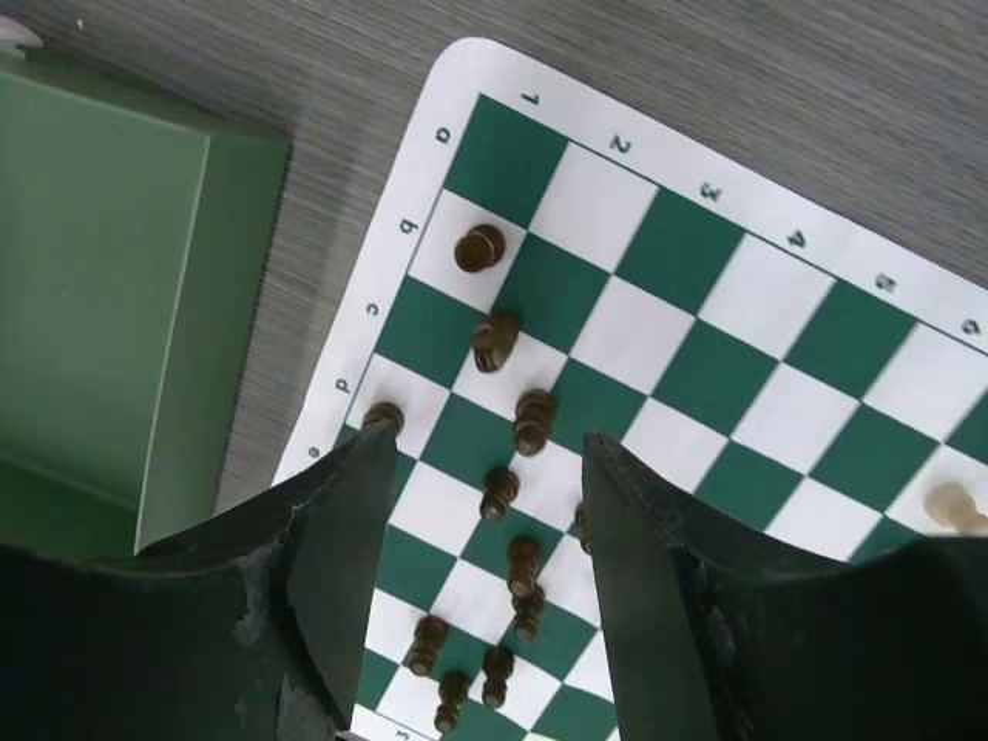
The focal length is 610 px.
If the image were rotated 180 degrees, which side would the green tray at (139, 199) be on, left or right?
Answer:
right
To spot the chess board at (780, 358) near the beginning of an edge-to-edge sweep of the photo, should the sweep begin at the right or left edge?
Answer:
right
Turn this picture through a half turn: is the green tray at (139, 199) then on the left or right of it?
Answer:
right
